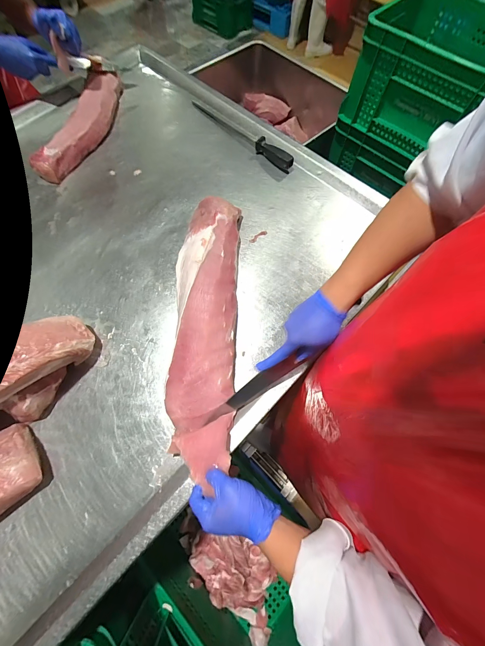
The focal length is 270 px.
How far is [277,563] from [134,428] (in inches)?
12.81

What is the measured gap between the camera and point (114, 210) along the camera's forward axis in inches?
28.04

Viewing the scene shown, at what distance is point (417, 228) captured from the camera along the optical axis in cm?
34.7

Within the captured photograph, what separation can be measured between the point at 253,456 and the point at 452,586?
4.162 ft

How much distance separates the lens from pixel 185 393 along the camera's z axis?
48.8 cm

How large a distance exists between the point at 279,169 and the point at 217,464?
73.8cm

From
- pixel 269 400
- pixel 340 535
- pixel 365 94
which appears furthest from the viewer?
pixel 365 94

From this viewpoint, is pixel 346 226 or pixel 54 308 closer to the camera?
pixel 54 308

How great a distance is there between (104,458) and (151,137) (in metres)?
0.878

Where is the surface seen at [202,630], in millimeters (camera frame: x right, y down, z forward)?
(-103, 789, 686)

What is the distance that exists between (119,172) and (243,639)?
143.0cm

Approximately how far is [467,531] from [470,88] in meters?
1.029

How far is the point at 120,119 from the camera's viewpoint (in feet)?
2.793

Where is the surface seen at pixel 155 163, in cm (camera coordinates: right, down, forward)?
(-25.4, -46.4, 77.6)

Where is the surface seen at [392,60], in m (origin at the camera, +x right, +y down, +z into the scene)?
(0.433, -0.761, 0.775)

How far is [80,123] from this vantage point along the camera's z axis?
0.748 meters

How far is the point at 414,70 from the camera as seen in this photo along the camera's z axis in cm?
75.3

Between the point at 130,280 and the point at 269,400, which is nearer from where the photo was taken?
the point at 269,400

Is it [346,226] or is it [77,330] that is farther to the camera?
[346,226]

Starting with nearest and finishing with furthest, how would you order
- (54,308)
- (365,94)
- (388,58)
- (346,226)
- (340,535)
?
1. (340,535)
2. (54,308)
3. (346,226)
4. (388,58)
5. (365,94)

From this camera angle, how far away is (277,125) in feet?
4.701

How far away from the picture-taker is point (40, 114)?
80.5 centimetres

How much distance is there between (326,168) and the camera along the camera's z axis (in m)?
0.718
